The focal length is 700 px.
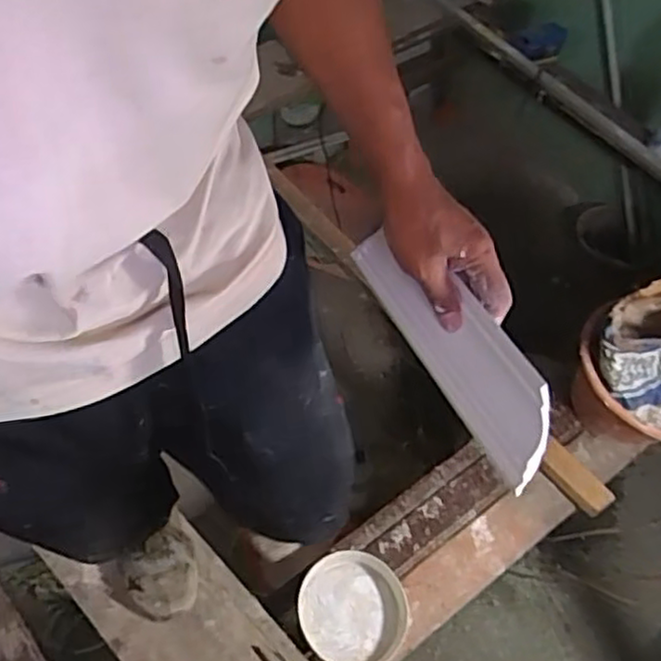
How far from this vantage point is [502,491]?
134.1 centimetres

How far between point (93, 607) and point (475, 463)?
73.4cm

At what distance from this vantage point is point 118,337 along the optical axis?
0.474m

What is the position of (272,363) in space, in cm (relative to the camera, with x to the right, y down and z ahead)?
(-4.9, 2.8, 58.2)

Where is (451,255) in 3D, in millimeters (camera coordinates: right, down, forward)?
(96, -60, 560)

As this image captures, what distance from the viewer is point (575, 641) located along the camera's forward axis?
77.53 inches

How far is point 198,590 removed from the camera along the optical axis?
46.07 inches

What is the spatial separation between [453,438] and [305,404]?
5.475 ft

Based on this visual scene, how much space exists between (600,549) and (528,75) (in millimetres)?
1444

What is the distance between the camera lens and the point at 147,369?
53.5 centimetres

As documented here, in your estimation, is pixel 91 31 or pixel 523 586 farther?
pixel 523 586

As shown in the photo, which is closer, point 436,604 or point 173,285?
point 173,285

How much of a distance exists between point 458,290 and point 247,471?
242mm

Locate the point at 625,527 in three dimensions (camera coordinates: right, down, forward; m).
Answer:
(0.888, 0.591, 2.123)

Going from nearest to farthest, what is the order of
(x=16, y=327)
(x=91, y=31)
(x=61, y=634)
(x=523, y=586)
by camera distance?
1. (x=91, y=31)
2. (x=16, y=327)
3. (x=61, y=634)
4. (x=523, y=586)

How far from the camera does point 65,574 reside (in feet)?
3.823

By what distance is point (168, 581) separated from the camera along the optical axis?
113.9 cm

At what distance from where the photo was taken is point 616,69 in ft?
7.408

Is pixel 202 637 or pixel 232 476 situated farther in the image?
pixel 202 637

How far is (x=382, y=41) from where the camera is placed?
0.500m

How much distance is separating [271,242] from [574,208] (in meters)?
2.493

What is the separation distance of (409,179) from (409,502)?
92.6 cm

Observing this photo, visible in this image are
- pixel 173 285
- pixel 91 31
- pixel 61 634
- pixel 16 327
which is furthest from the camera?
pixel 61 634
